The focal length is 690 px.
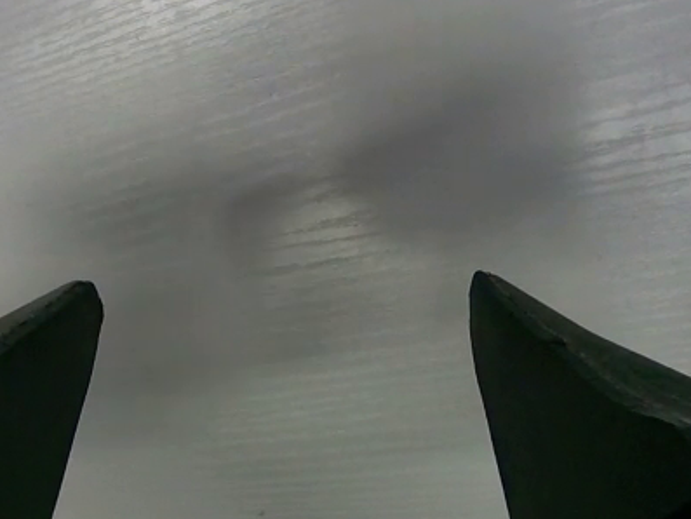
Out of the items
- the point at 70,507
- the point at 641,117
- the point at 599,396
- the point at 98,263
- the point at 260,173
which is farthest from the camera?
the point at 70,507

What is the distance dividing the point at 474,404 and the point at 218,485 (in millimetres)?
90

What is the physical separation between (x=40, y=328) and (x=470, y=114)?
0.108m

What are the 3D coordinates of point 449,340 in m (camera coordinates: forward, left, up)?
(0.194, -0.029, -0.022)

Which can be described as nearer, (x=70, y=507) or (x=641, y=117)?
(x=641, y=117)

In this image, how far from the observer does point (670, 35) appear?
0.153 meters

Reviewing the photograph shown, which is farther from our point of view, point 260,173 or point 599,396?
point 260,173

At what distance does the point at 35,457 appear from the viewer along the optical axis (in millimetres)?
115

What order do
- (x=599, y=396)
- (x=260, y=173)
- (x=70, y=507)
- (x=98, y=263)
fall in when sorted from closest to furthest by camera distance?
(x=599, y=396) < (x=260, y=173) < (x=98, y=263) < (x=70, y=507)

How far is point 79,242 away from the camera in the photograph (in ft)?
0.659

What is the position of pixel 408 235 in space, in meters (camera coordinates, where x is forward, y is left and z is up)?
(0.183, -0.016, 0.006)

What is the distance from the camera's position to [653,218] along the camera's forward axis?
0.561 feet

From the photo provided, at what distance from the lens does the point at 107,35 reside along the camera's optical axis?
0.173 m

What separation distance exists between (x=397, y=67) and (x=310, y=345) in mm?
84

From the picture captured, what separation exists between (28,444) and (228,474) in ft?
0.408

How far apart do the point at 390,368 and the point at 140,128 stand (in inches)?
3.84

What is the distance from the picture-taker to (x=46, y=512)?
120 millimetres

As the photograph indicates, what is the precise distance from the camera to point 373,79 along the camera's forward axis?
16.7 cm

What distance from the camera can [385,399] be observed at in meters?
0.206

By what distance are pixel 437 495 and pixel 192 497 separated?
8.2cm

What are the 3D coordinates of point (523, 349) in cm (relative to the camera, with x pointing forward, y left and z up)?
(11.7, -2.9, -1.5)

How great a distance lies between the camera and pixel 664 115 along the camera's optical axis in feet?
0.527

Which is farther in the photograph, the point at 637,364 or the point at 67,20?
the point at 67,20
